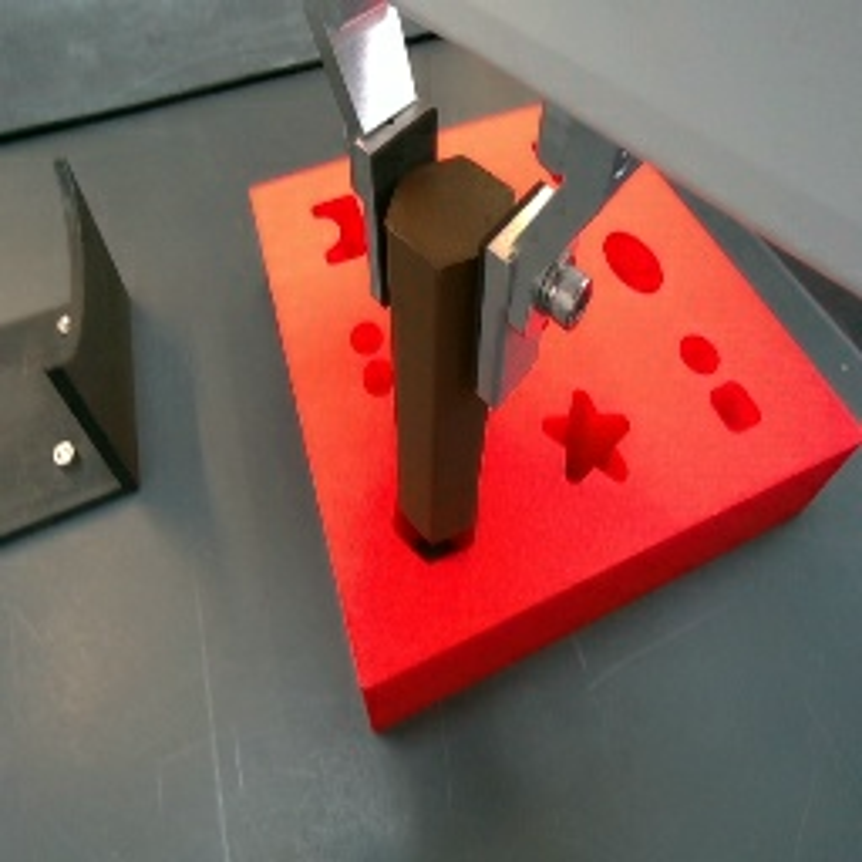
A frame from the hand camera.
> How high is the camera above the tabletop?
23.3 centimetres.
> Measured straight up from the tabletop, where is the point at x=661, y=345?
4.9 centimetres.
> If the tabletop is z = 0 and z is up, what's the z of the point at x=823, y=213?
19.6 centimetres.
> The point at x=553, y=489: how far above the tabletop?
4.9 centimetres.
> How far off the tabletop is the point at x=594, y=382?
4.9 centimetres.
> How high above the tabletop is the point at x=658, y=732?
0.0 centimetres.
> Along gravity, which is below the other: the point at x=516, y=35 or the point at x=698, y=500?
The point at x=698, y=500.
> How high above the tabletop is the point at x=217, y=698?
0.0 centimetres.
